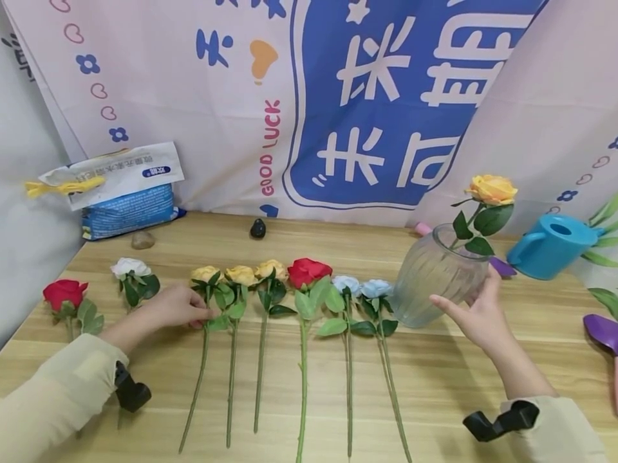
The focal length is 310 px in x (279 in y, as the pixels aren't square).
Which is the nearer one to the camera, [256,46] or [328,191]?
[256,46]

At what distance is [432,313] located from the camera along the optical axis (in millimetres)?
481

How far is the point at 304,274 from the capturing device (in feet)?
1.74

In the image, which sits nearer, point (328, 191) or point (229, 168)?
point (229, 168)

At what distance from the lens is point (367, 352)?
48.4 cm

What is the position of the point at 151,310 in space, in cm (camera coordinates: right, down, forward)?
(-19.7, 10.9, 37.3)

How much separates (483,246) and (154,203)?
556mm

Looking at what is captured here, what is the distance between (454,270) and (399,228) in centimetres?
33.0

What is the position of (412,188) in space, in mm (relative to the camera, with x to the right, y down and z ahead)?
(208, -98, 649)

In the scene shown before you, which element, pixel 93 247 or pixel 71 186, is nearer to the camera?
pixel 71 186

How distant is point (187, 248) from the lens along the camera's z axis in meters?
0.59

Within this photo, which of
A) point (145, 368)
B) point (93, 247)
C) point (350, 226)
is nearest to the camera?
point (145, 368)

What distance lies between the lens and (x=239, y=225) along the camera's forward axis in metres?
0.67

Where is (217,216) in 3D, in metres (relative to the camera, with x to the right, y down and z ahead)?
(-0.209, -0.039, 0.691)

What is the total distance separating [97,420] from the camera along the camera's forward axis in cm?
35.4

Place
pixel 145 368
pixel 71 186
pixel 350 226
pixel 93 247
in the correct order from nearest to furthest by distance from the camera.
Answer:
pixel 145 368
pixel 71 186
pixel 93 247
pixel 350 226

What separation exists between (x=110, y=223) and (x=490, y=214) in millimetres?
612

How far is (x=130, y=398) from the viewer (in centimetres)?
33.6

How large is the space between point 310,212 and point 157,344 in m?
0.43

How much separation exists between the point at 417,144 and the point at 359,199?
0.17m

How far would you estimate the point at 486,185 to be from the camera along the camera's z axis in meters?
0.41

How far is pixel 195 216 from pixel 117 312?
28.4 cm

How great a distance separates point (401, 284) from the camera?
484 mm
